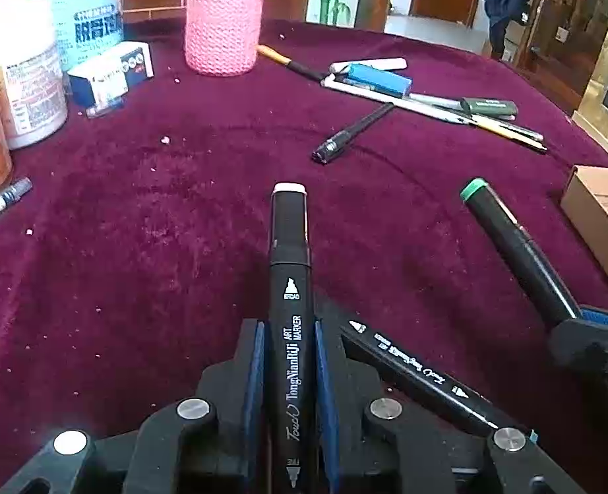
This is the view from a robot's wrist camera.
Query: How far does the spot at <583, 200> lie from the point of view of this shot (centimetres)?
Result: Approx. 26.8 centimetres
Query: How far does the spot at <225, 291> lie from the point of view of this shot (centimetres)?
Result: Approx. 19.8 centimetres
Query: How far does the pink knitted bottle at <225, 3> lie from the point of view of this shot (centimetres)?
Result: Approx. 32.5 centimetres
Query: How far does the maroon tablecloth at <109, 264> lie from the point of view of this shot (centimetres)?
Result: Approx. 19.6 centimetres
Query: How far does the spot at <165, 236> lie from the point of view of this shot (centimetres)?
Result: Approx. 21.7 centimetres
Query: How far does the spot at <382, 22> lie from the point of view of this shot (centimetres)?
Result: Approx. 111.1 centimetres
